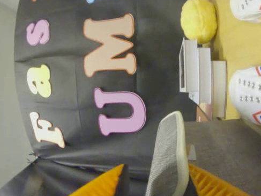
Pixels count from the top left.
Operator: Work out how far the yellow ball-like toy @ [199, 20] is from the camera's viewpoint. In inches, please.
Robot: Around 16.9 inches.
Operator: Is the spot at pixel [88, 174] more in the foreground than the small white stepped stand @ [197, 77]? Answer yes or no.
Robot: No.
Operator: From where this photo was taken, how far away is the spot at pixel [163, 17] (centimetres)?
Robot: Around 83.0 centimetres.
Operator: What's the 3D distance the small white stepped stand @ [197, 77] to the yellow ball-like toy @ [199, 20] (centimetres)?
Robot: Around 19.4 centimetres.
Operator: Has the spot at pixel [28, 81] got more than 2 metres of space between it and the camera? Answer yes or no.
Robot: No.
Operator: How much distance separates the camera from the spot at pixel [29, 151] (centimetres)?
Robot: Around 144.3 centimetres.
